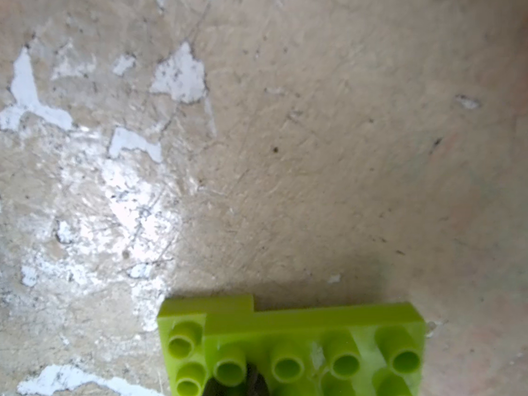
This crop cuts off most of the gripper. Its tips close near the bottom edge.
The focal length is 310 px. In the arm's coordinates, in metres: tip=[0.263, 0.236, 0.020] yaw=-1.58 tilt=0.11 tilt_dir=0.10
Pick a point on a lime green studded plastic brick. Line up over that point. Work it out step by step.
Lime green studded plastic brick: pixel (343, 363)
Spot straight below the gripper: (234, 395)
Gap right in the picture ≈ 0.031 m
Gap up in the picture ≈ 0.013 m
Picture right, in the arm's axes = (cos(yaw), sin(yaw)) = (cos(-1.58), sin(-1.58)) = (-0.009, -1.000)
Picture up, in the arm's axes = (-sin(yaw), cos(yaw)) = (1.000, -0.009)
Move = gap right * picture right + gap up * picture up = 0.031 * (-0.009, -1.000) + 0.013 * (1.000, -0.009) = (0.013, -0.031) m
Target = tip + move = (0.263, 0.236) + (0.013, -0.031) = (0.276, 0.205) m
Length of the move = sqrt(0.013^2 + (-0.031)^2) = 0.034 m
Lined up already (within 0.02 m)? 0.034 >= 0.02, so no
